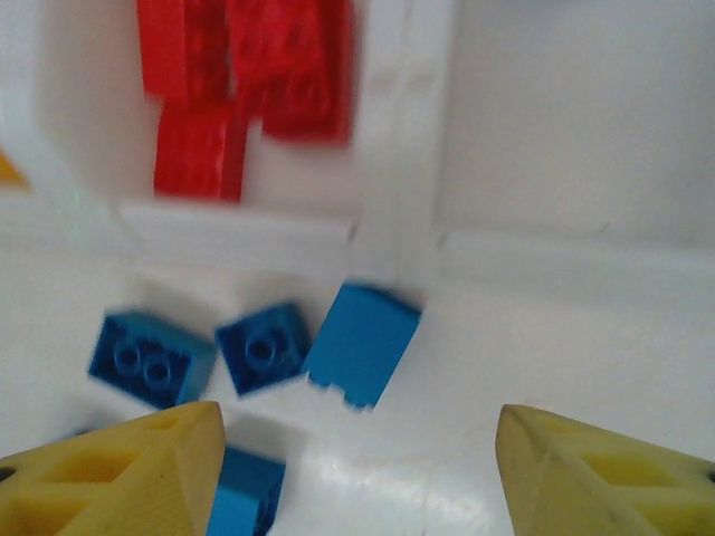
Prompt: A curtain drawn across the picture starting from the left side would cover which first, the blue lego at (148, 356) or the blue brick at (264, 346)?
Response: the blue lego

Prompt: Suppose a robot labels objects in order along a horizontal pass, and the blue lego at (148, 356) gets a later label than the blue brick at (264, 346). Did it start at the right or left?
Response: right

